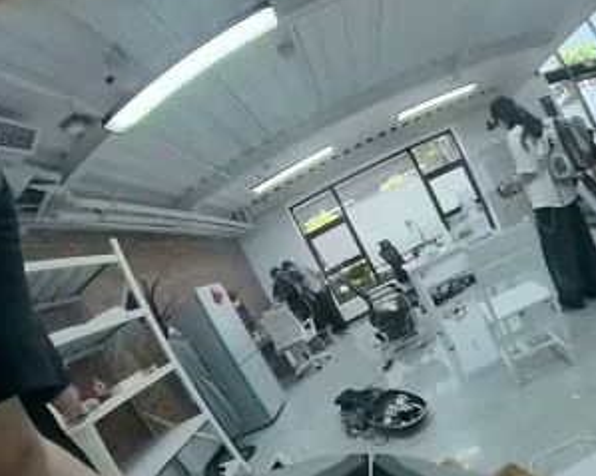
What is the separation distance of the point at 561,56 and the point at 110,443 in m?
7.477

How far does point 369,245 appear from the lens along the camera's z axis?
4356 millimetres

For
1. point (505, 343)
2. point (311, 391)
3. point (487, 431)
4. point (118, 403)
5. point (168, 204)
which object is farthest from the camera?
point (168, 204)

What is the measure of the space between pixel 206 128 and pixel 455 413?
3.224m

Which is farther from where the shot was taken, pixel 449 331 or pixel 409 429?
pixel 449 331

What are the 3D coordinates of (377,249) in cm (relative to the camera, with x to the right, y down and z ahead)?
(115.1, 15.2, 432.9)

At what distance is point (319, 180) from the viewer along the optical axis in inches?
183.06

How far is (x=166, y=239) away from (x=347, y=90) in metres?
2.761

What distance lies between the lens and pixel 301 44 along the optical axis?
249.8 cm

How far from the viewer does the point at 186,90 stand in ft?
8.122

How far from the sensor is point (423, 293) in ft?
7.131

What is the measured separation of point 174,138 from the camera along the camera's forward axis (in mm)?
2967

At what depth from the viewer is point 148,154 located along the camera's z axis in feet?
9.717

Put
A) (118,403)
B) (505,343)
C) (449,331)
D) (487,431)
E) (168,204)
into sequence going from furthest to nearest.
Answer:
(168,204) → (449,331) → (118,403) → (505,343) → (487,431)

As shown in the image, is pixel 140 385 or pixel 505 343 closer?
pixel 505 343

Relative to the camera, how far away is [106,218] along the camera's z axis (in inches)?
107.05

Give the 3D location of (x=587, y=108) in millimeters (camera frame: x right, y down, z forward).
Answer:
(4621, -2572, 3642)

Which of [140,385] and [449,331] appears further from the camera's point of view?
[449,331]

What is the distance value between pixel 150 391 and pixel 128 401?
0.233 meters

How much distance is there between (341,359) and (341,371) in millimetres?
409

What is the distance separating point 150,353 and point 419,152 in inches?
168.30

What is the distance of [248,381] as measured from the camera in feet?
8.715

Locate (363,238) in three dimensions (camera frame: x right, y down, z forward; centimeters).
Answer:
(94.7, -1.8, 438.1)
